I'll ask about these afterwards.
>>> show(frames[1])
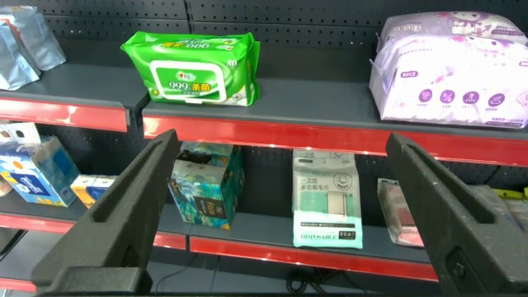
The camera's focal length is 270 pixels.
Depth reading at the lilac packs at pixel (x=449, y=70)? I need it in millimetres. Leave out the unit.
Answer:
363
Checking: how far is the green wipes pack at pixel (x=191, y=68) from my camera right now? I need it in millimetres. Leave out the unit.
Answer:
398
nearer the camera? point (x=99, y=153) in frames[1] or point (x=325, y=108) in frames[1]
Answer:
point (x=325, y=108) in frames[1]
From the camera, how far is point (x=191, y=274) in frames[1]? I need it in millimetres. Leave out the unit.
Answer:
969
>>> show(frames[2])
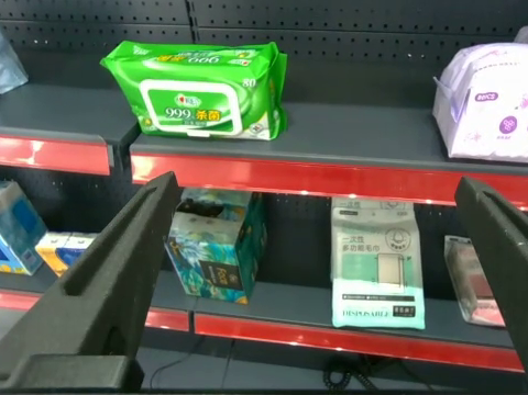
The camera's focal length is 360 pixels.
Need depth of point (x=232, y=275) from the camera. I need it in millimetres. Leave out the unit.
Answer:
657
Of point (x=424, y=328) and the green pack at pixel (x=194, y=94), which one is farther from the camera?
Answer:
point (x=424, y=328)
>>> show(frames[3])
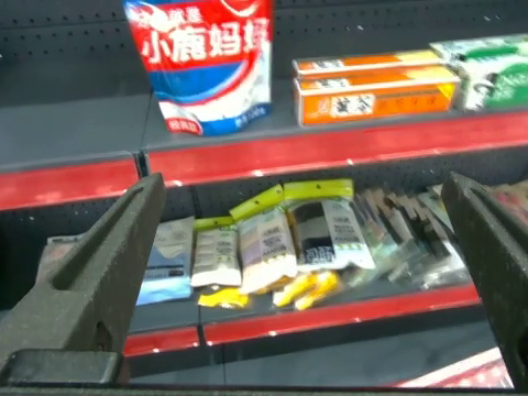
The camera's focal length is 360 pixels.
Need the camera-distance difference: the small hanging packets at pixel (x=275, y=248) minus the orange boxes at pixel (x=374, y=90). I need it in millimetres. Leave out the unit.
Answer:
333
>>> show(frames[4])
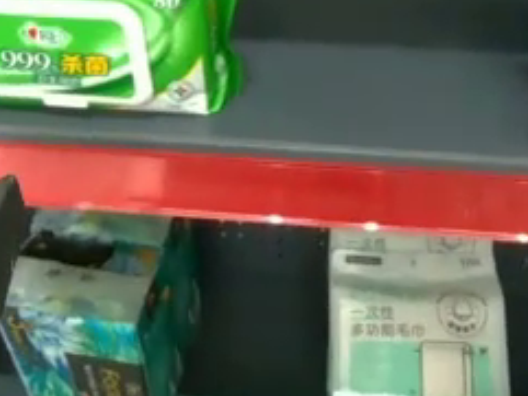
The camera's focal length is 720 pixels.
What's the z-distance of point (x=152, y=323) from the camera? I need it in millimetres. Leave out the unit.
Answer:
637
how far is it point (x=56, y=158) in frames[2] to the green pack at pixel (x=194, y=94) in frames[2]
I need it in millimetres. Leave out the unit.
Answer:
202
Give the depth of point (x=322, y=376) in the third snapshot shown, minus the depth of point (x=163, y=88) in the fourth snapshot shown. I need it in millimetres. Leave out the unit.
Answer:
628
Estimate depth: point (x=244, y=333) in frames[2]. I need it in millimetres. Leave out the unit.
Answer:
701
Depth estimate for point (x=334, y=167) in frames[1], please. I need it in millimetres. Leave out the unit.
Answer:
730
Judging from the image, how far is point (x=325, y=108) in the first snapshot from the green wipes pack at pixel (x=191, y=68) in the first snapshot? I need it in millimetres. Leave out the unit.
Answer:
219
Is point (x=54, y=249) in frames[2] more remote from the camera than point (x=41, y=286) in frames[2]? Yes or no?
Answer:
no
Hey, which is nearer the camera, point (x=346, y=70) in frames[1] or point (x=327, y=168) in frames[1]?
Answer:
point (x=346, y=70) in frames[1]
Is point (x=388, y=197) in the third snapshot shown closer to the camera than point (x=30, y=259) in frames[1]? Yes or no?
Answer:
yes
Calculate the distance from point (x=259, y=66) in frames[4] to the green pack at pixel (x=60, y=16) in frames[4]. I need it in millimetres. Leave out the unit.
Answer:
152
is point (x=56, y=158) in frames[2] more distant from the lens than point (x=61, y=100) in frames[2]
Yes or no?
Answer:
no
